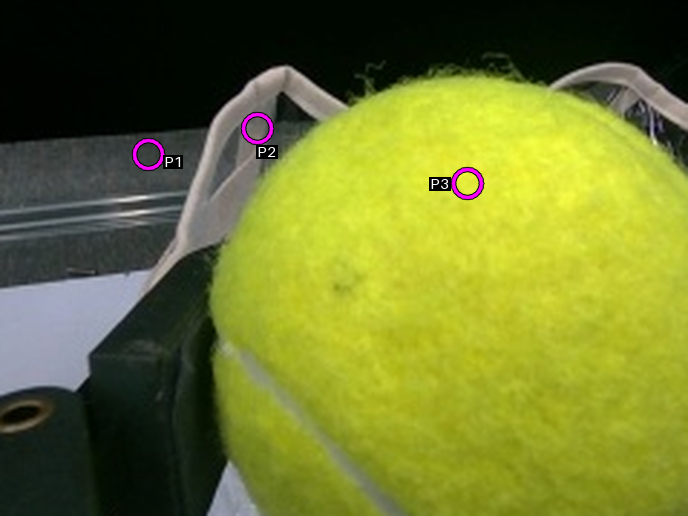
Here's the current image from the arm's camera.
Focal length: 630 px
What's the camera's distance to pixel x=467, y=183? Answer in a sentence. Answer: The z-distance from the camera to pixel x=467, y=183 is 2.4 inches.
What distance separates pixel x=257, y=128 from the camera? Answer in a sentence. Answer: Seen from the camera, pixel x=257, y=128 lies at a depth of 9.8 inches.
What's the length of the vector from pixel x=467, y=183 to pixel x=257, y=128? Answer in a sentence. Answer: The direct distance between pixel x=467, y=183 and pixel x=257, y=128 works out to 7.8 inches.
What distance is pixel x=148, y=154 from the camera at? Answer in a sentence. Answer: The distance between the lens and pixel x=148, y=154 is 56.4 inches.
